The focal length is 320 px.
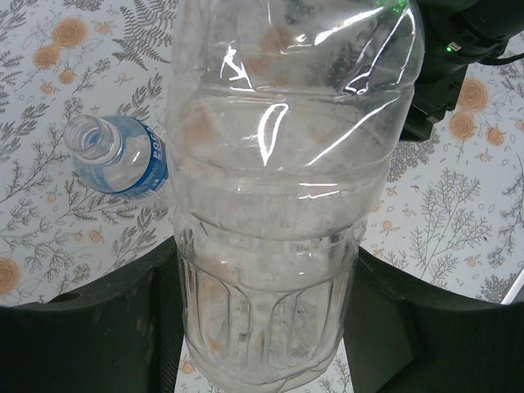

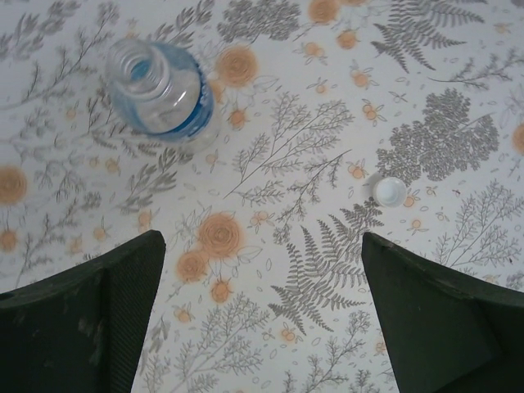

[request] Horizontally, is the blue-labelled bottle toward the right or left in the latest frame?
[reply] left
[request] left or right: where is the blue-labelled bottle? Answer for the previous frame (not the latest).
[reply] left
